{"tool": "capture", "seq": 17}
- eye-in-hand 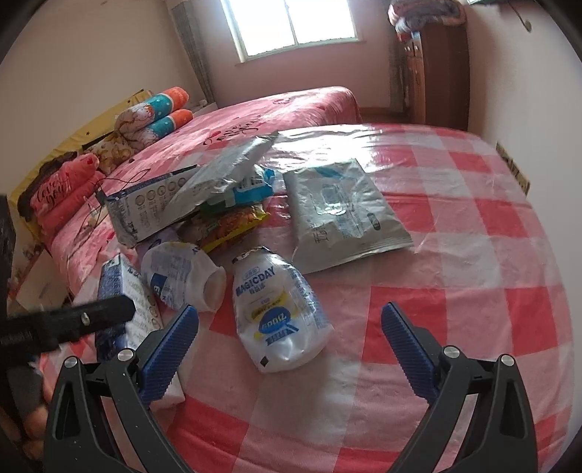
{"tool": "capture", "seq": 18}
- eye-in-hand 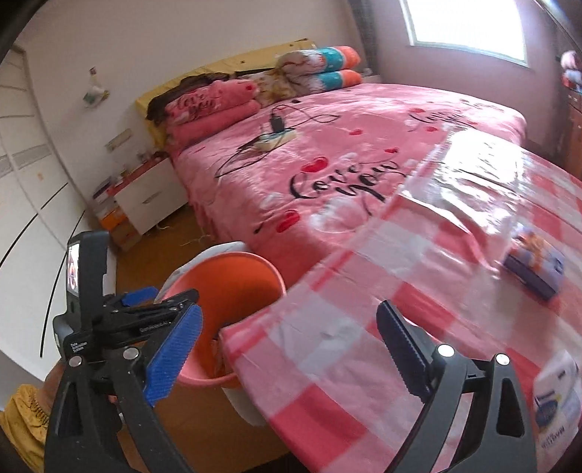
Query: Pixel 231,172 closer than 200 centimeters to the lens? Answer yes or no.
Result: yes
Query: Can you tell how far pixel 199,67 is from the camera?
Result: roughly 145.1 centimeters
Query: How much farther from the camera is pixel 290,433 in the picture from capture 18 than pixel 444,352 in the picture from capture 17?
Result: 5.2 centimeters
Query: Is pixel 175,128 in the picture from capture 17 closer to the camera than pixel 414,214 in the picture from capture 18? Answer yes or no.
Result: no
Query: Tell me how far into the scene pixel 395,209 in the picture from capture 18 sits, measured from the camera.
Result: roughly 23.6 centimeters
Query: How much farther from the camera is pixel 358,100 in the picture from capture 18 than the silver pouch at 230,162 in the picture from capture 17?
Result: 87.5 centimeters
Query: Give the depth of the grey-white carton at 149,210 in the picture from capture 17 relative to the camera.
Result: roughly 20.7 centimeters
